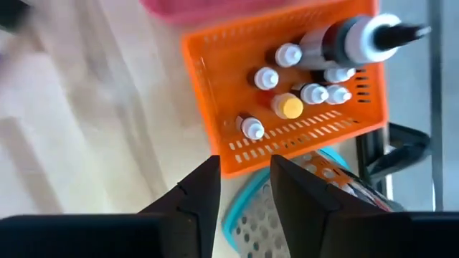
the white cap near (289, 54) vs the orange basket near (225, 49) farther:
orange basket
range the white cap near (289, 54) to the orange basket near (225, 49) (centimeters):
6.1
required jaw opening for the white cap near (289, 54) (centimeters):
2.1
